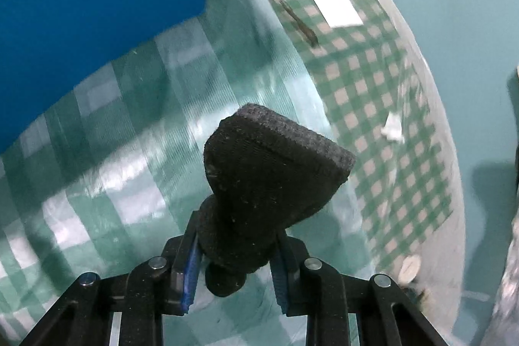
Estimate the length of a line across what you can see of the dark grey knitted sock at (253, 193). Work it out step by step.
Physical size: about 4.2 cm
Edges: (204, 144), (287, 227)
Size in pixels = sqrt((287 - 204)^2 + (227 - 144)^2) = 117 px
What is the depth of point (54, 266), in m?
0.114
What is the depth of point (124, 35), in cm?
10.1
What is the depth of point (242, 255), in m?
0.092
